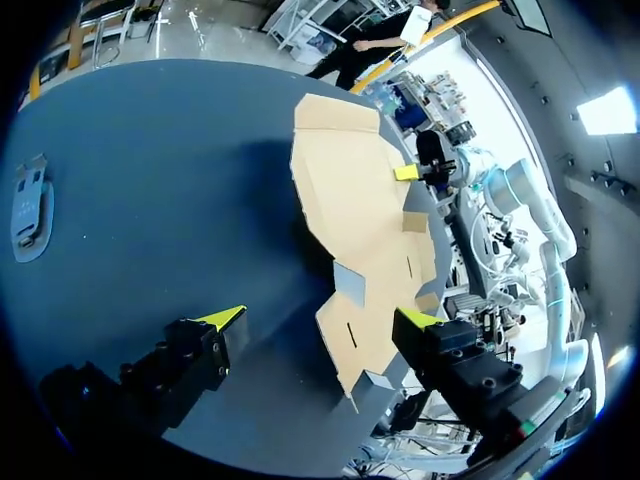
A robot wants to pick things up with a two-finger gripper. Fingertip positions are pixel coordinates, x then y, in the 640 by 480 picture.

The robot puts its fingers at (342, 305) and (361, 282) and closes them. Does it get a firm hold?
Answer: Yes

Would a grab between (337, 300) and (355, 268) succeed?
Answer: Yes

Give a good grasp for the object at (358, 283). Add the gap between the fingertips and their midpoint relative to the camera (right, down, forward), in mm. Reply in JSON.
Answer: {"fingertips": [[334, 303], [359, 269]], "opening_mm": 54, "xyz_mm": [30, 59, 237]}

